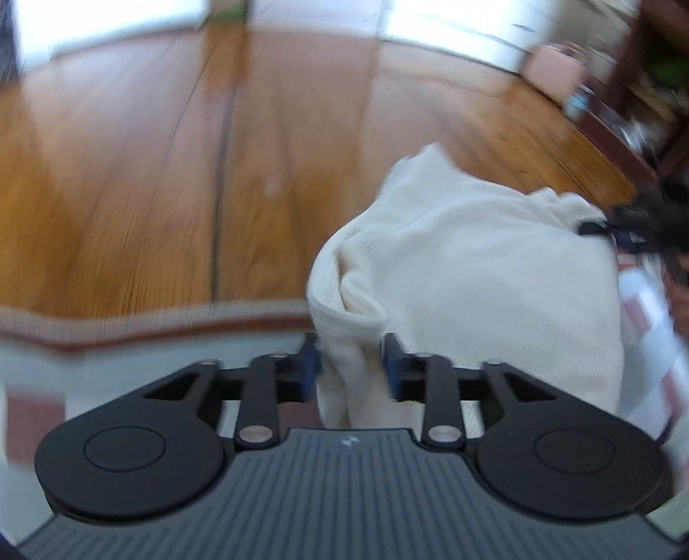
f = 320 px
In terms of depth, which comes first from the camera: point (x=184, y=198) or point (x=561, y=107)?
point (x=184, y=198)
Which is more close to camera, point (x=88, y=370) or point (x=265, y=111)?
point (x=88, y=370)
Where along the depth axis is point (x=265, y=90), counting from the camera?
approx. 42.1 cm
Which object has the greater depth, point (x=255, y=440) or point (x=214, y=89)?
point (x=214, y=89)
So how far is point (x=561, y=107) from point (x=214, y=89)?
approx. 109.1 cm
